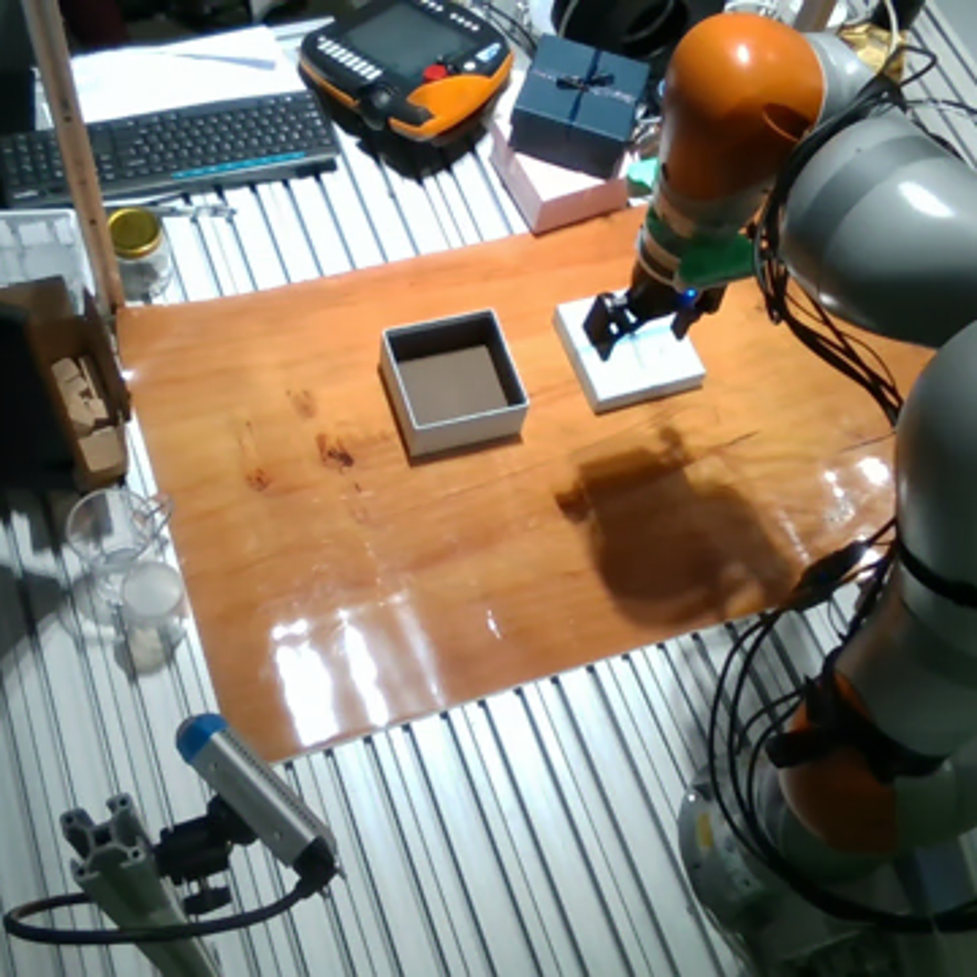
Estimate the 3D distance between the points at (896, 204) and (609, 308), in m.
0.428
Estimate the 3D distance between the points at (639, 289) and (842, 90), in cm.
28.8
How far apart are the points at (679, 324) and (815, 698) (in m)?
0.507
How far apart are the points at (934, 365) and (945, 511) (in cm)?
9.0
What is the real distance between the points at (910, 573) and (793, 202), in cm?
27.9
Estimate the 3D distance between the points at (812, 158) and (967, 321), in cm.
16.3
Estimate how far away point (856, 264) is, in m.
0.845
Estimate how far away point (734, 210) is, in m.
1.068
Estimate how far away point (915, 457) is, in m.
0.753
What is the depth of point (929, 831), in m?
0.956
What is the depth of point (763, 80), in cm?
94.6
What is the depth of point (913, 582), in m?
0.862
